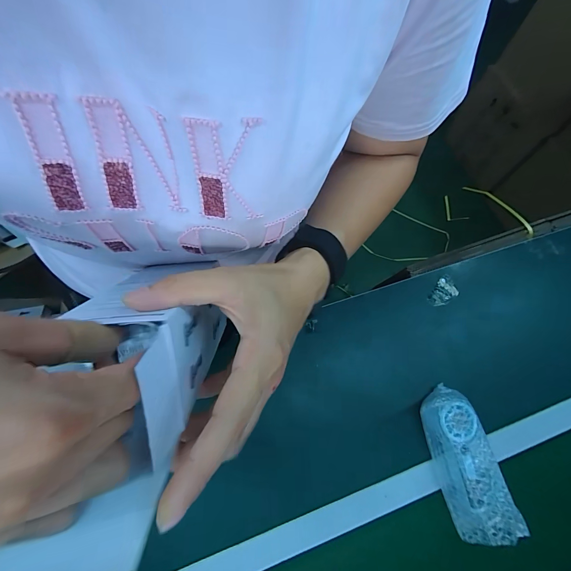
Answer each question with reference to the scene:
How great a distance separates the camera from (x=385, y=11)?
5.87 inches

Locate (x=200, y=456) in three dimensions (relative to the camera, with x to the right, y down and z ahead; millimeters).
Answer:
(-38, 76, 135)

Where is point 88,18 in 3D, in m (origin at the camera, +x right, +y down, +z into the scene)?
(-0.075, -0.101, 0.115)

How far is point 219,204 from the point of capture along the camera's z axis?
0.172m

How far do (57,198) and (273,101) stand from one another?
0.389 ft

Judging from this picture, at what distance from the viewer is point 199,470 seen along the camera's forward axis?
132 mm

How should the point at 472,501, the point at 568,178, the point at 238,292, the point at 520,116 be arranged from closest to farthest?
the point at 238,292, the point at 472,501, the point at 568,178, the point at 520,116

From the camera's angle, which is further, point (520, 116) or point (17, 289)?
point (520, 116)

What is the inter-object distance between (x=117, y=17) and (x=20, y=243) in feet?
3.720

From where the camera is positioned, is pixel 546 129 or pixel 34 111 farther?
pixel 546 129

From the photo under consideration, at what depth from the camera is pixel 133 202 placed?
169mm

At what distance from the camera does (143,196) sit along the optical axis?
0.168 metres

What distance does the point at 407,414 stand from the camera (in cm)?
52.3

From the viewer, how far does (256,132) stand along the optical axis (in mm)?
148

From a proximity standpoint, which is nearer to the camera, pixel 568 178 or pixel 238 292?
pixel 238 292

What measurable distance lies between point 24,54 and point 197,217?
93 millimetres

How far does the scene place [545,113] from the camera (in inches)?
51.30

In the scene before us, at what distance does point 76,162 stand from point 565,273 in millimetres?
983

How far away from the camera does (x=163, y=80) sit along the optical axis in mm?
129

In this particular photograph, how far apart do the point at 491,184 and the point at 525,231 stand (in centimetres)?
100.4

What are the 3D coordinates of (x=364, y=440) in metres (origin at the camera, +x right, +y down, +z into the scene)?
(0.130, 0.256, 0.500)

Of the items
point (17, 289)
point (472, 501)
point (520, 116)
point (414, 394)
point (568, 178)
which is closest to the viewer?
point (472, 501)

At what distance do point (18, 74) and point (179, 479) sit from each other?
17.9 cm
